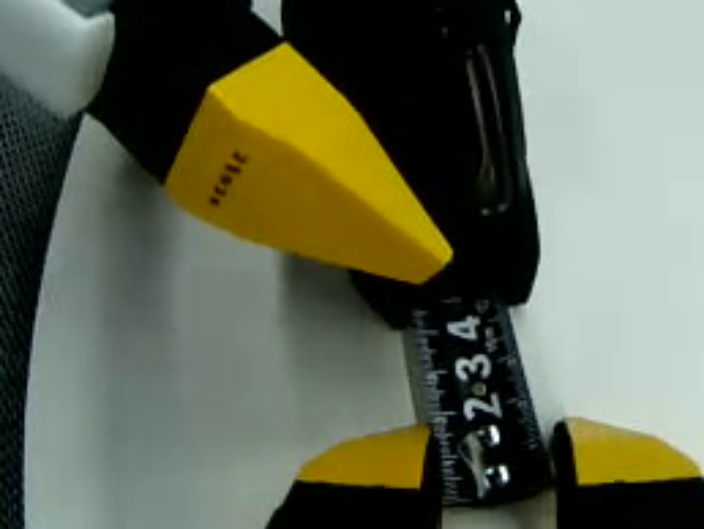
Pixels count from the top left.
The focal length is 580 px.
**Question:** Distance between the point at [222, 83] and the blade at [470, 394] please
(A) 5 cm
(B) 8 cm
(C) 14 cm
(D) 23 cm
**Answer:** B

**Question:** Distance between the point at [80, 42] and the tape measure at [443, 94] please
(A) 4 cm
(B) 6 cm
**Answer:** B

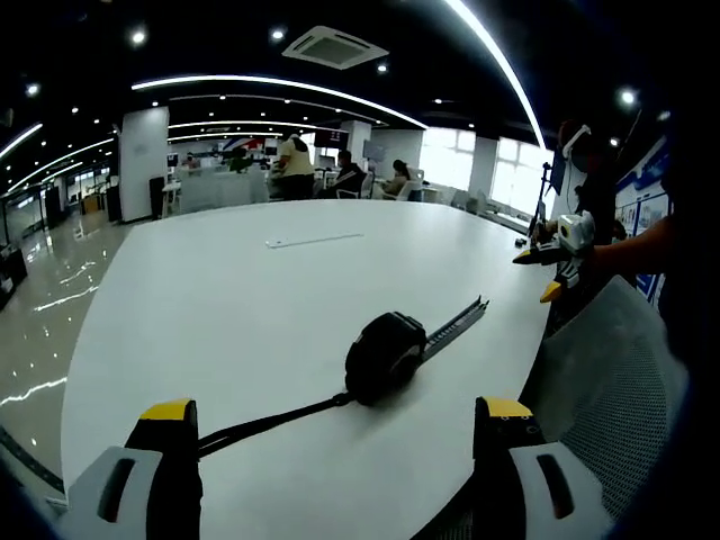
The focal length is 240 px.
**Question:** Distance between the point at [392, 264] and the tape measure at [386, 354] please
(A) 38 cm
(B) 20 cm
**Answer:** A

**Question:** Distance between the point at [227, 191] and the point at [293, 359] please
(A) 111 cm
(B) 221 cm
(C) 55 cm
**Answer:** A

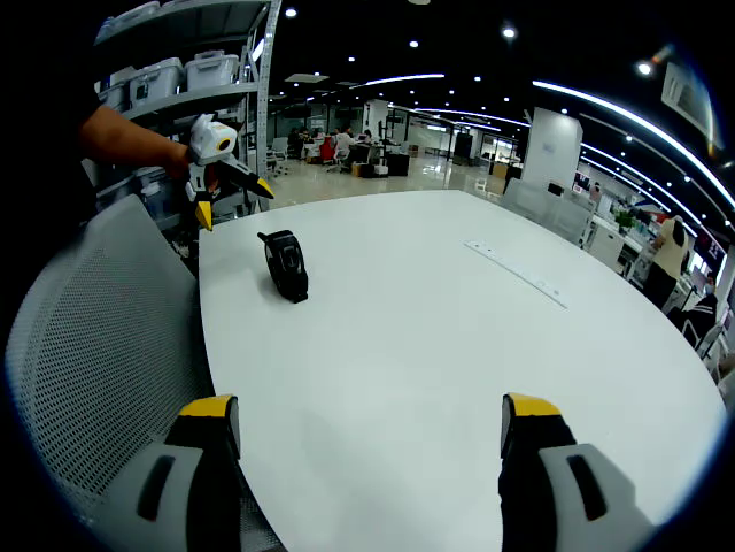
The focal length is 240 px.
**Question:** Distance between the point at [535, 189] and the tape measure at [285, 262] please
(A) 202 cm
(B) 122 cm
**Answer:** B

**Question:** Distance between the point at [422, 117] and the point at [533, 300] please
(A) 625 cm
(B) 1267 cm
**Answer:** A

